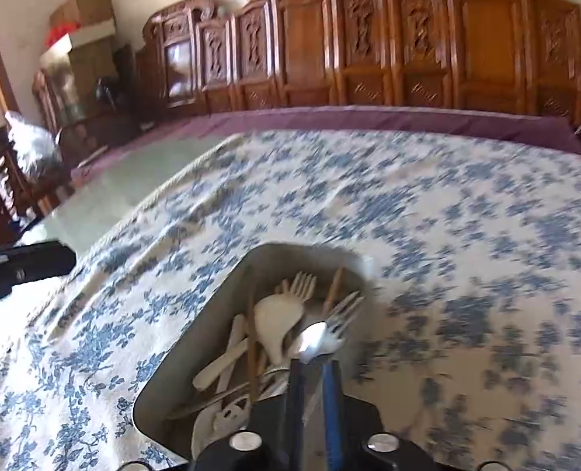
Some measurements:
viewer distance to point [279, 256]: 13.6 in
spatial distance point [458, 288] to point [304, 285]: 5.9 in
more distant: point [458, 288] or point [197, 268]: point [197, 268]
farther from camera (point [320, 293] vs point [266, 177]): point [266, 177]
